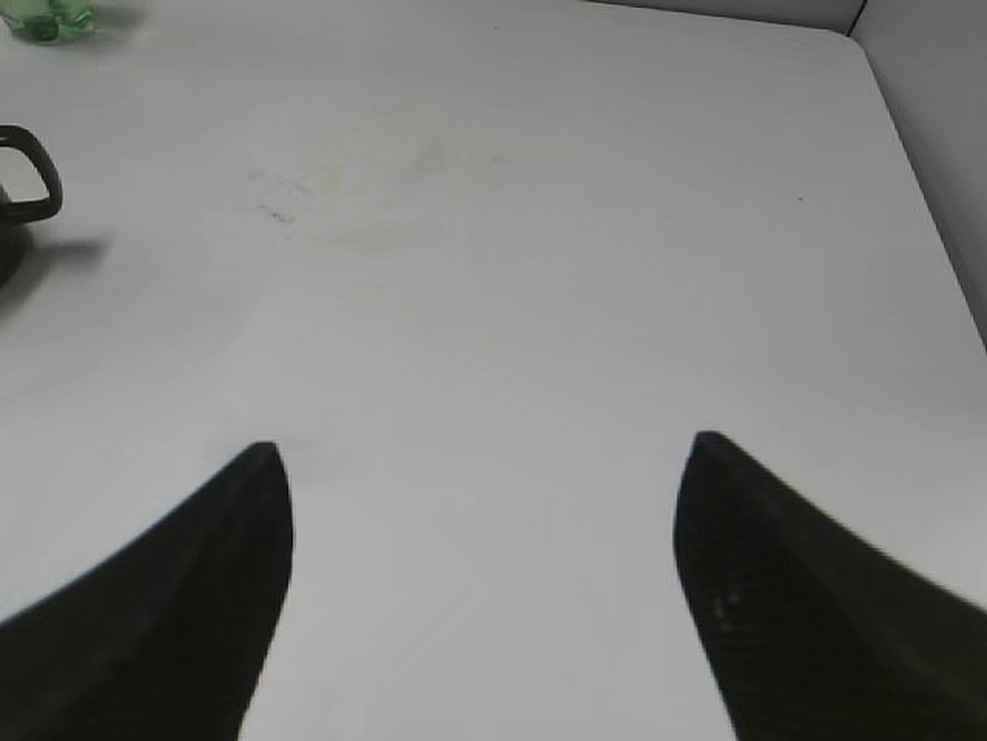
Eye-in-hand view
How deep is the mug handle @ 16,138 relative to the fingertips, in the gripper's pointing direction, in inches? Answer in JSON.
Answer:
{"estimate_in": 11}
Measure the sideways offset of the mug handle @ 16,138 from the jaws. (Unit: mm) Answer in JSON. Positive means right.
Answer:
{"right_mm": -221}
